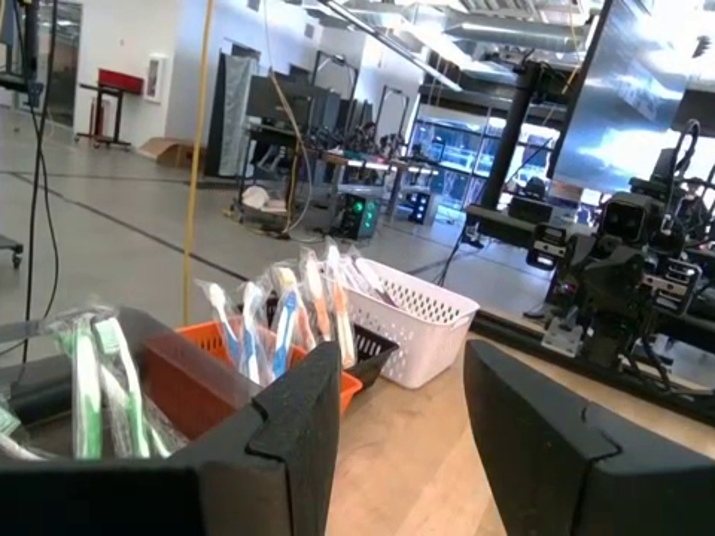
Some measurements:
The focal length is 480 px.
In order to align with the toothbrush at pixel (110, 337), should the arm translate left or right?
Left.
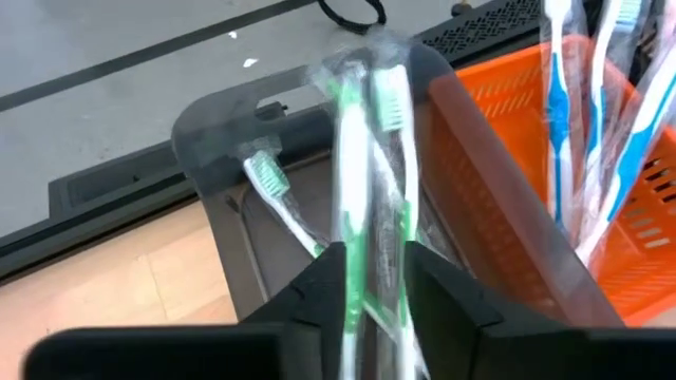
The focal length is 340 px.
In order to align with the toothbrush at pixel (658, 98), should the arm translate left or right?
Right.
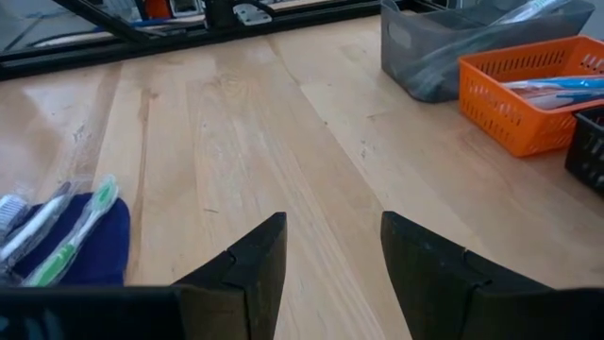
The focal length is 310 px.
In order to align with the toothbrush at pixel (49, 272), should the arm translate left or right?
Left.
